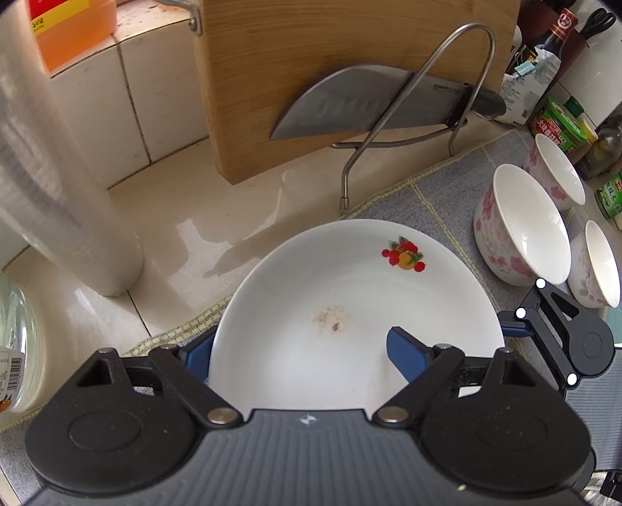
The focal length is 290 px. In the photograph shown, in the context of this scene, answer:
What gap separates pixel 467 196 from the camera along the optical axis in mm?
245

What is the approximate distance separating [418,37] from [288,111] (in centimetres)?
10.4

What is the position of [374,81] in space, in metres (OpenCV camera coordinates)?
(0.035, -0.095, 0.129)

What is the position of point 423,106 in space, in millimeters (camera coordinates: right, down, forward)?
(82, -110, 173)

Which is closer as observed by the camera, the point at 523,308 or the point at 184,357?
the point at 184,357

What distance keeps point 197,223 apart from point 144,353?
91mm

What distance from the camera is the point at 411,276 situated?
0.18 m

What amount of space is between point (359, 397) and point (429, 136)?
21.1 centimetres

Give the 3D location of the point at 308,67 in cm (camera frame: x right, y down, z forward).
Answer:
(0.0, -8.7, 10.9)

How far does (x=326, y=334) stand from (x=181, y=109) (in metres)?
0.18

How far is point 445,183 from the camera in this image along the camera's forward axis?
24.2 cm

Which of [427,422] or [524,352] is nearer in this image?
[427,422]

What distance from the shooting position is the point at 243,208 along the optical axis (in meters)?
0.19

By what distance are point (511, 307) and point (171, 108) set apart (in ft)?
1.03

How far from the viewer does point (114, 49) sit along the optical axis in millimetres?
98

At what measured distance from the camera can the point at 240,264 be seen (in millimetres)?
178

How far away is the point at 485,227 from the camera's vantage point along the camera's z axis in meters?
0.20

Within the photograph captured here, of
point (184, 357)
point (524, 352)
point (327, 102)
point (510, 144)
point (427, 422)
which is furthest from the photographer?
point (510, 144)

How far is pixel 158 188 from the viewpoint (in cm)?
18.7

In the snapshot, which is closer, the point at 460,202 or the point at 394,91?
the point at 394,91

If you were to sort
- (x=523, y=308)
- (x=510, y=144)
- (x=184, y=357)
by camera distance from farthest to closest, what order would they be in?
(x=510, y=144) → (x=523, y=308) → (x=184, y=357)

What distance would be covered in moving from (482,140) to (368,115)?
0.806ft

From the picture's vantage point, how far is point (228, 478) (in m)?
0.04
